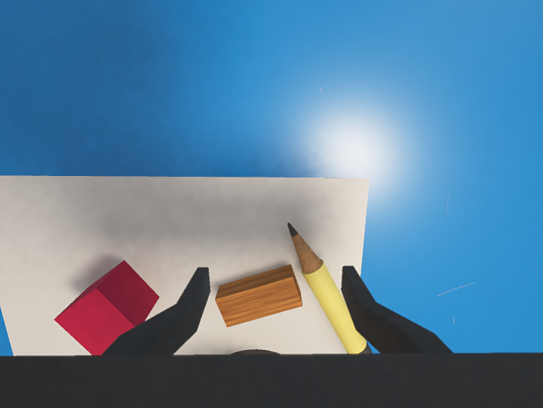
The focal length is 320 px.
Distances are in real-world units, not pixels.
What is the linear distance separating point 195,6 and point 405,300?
22.3 cm

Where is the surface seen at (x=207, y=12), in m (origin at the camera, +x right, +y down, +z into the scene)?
(-0.034, -0.103, 0.171)

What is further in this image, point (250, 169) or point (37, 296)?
point (37, 296)

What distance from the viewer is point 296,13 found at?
17.1 centimetres

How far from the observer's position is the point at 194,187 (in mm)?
198

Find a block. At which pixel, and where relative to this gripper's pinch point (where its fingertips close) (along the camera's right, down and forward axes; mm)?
(259,296), offset (-10, 22, 46)

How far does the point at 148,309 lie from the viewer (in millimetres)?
204

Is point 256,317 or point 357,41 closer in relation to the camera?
point 357,41

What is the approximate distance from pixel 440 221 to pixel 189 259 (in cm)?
16.5

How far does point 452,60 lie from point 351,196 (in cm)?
9.3

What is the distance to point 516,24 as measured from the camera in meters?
0.17

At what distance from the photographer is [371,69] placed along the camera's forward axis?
17.8 cm

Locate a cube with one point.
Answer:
[108, 309]

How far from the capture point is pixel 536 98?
0.18m

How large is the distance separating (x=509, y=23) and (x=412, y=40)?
5.1 centimetres

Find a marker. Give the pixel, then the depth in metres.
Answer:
(328, 296), 0.201 metres

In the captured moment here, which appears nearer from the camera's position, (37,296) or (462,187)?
(462,187)

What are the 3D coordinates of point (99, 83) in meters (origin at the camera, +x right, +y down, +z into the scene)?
(-0.099, -0.069, 0.182)

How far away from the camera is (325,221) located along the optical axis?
0.20 meters

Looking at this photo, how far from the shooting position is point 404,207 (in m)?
0.20
